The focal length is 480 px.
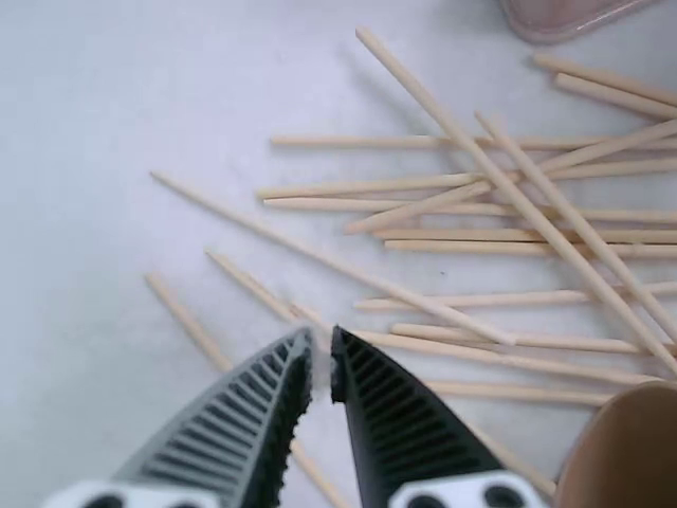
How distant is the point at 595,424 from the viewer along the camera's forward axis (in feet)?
0.592

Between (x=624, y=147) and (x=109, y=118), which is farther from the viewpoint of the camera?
(x=109, y=118)

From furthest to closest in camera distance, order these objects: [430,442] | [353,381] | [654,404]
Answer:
[654,404] > [353,381] > [430,442]

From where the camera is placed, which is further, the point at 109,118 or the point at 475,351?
the point at 109,118

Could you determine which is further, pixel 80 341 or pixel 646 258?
pixel 80 341

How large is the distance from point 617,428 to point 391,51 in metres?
0.170

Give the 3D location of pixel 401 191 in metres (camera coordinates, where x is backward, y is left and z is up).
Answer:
(-0.198, -0.030, 0.024)

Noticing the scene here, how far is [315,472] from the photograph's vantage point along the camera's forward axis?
20.4cm

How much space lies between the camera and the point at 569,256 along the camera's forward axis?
0.187m

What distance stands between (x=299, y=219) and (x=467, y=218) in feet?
0.228

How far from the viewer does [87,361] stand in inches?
8.82

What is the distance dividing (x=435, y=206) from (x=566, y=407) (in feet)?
0.306

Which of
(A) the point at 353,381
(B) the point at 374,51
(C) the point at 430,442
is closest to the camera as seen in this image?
(C) the point at 430,442

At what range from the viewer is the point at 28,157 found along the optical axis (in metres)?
0.233

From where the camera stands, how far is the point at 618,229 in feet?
0.611

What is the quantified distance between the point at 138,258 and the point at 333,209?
9.4cm

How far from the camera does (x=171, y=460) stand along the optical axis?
0.087 m

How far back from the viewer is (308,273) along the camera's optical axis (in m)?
0.206

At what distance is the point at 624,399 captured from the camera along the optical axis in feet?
0.580

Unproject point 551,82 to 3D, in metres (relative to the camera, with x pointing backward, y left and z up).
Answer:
(-0.191, -0.088, 0.066)

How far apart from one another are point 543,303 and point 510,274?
1.6 centimetres

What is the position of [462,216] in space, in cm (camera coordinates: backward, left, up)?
(-19.4, -5.4, 1.3)

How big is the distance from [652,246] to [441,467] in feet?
0.485
